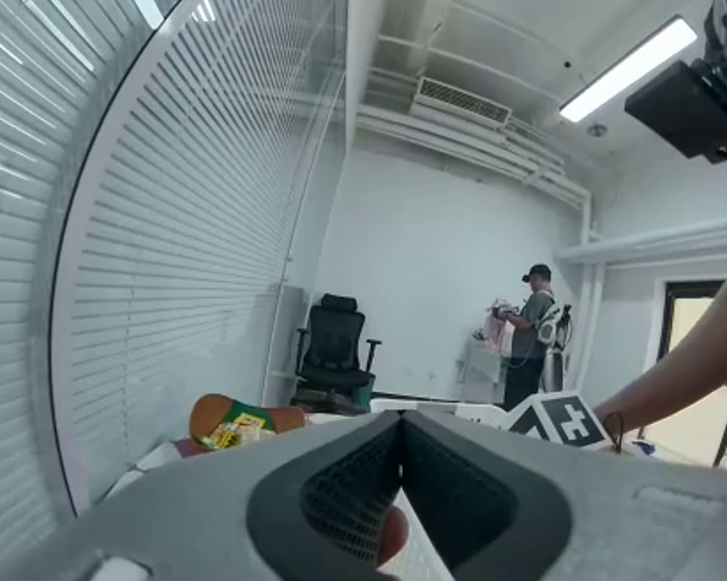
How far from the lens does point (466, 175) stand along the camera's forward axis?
2.826 m

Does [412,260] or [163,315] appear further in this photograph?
[412,260]

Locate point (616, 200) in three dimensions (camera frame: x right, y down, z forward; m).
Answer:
(2.981, -1.084, 2.236)

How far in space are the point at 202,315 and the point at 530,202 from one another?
3.541 metres

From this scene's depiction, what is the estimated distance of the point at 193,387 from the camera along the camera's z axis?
0.661 metres

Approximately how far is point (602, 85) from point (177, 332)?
2609 millimetres

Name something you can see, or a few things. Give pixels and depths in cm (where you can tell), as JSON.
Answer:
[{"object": "person", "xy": [532, 338]}, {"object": "office chair", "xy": [332, 350], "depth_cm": 240.8}]

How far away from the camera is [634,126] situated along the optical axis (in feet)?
5.425

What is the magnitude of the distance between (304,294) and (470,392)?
2.102 meters

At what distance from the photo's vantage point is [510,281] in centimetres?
283.7

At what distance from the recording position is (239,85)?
0.520 metres

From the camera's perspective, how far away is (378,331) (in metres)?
2.752

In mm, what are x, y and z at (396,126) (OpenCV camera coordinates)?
(281, -1613, 2350)

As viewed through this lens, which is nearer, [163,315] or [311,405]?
[163,315]

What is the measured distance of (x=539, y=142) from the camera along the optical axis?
2.372 meters

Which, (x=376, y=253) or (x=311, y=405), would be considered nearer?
(x=311, y=405)

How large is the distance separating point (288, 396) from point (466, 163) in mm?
3116

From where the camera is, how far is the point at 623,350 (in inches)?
80.09
